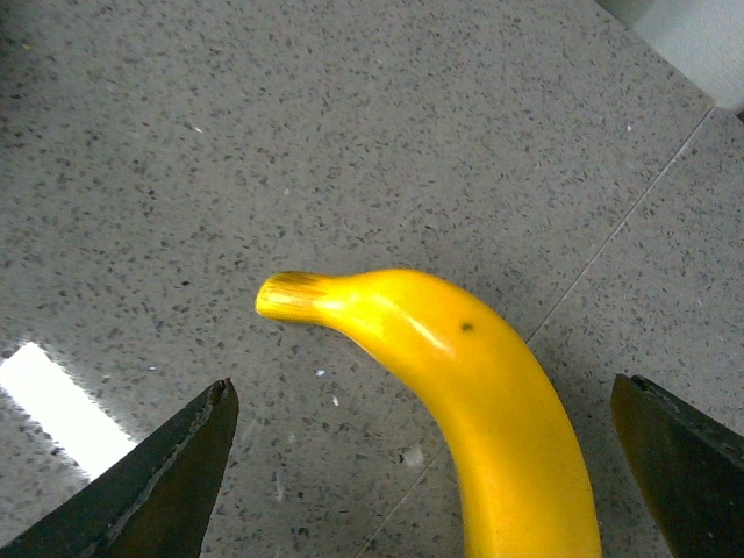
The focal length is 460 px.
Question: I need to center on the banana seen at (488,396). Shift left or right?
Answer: Right.

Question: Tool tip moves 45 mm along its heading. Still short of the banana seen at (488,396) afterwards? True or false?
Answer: false

